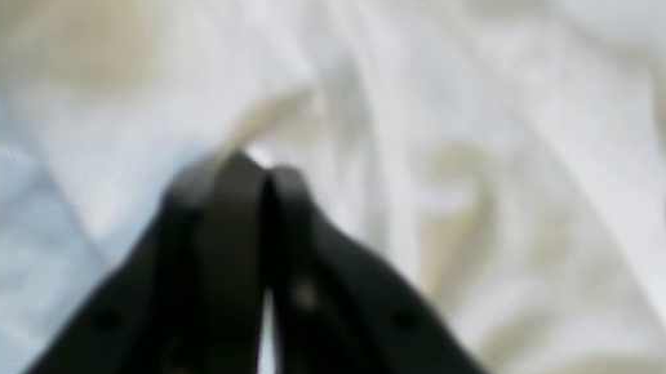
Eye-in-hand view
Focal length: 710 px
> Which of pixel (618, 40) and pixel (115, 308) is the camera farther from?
Pixel (618, 40).
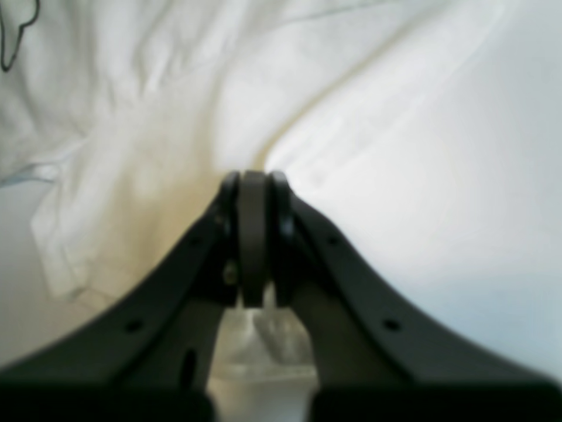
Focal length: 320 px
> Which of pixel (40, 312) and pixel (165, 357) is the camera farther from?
Pixel (40, 312).
